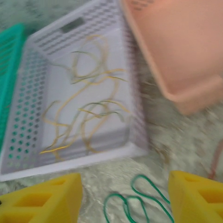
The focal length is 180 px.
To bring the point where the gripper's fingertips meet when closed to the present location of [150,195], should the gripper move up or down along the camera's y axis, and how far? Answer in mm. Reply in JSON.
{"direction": "down", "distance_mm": 87}

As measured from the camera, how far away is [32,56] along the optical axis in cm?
45.6

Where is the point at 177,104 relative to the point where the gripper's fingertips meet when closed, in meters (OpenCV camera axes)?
(0.079, -0.045, 0.138)

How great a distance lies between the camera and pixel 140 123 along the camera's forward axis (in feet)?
0.852

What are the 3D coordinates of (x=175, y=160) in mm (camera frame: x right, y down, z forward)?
(94, 72, 261)

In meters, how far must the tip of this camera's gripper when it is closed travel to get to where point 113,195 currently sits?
0.216

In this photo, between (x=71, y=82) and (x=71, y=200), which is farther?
(x=71, y=82)

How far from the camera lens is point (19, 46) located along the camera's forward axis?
42.4cm

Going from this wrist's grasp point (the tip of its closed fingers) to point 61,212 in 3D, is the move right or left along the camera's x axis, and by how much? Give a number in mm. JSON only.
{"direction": "left", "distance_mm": 26}

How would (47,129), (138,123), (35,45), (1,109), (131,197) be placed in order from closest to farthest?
(138,123)
(131,197)
(1,109)
(47,129)
(35,45)

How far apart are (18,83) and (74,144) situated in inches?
7.10

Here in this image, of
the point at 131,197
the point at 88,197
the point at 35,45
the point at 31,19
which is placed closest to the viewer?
the point at 131,197

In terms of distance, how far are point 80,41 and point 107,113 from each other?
0.745 ft

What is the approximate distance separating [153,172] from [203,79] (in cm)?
16.9

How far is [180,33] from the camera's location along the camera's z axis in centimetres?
34.0

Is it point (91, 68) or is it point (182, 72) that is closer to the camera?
point (182, 72)

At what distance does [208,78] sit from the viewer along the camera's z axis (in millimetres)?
280

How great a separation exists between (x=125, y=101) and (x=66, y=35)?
0.243 metres

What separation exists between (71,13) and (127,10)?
0.499 feet

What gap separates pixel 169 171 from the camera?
259 mm

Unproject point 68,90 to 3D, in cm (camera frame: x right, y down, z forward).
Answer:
(-9.8, -4.9, 42.9)

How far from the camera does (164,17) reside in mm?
375

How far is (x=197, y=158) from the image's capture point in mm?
247

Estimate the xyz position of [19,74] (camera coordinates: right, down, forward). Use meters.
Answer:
(-0.200, -0.080, 0.405)

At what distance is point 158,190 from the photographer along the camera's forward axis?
0.255 m

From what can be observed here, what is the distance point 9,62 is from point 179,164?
38.8cm

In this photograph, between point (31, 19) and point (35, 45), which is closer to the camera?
point (35, 45)
